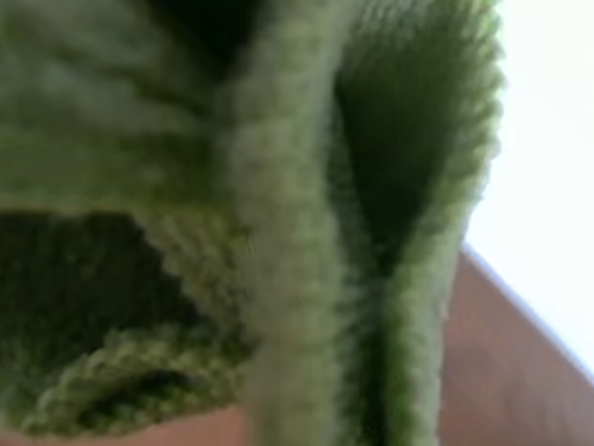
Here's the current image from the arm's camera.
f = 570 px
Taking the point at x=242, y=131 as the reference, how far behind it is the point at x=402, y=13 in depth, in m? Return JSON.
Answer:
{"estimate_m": 0.023}
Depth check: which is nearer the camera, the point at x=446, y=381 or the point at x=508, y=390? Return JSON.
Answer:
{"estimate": "point at x=446, y=381"}
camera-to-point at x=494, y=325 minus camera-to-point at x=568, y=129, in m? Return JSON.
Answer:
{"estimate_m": 0.163}
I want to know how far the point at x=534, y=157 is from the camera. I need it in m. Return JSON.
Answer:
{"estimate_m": 0.396}
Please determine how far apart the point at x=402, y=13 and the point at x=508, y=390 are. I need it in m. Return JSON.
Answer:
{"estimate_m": 0.521}
